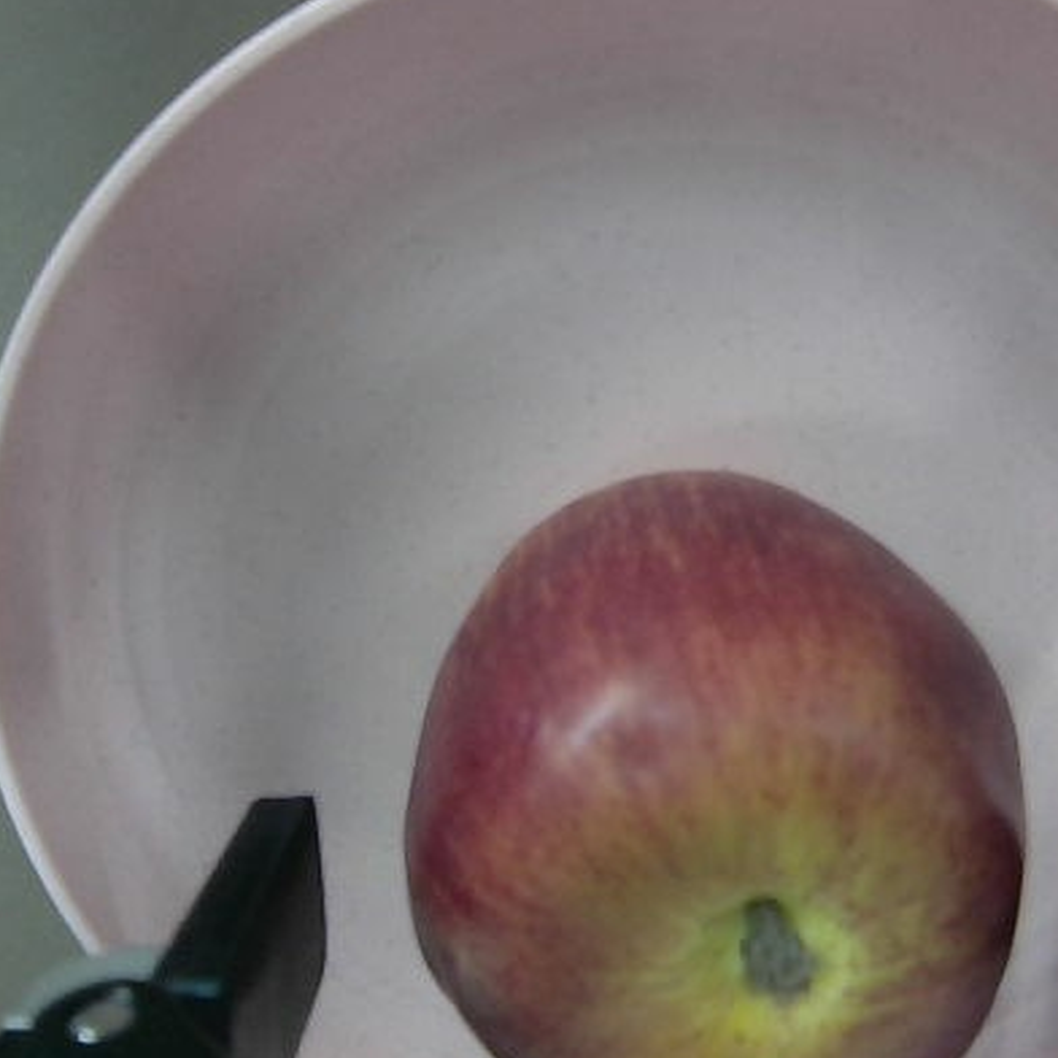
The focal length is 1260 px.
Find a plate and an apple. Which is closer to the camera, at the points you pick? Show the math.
Plate: pixel (819, 198), depth ≈ 16.5 cm
Apple: pixel (711, 832), depth ≈ 12.2 cm
Compare the depths: 12.2 < 16.5
Closer to the camera: apple
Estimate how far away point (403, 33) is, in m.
0.146
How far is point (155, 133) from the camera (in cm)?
14.6
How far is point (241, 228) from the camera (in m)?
0.160
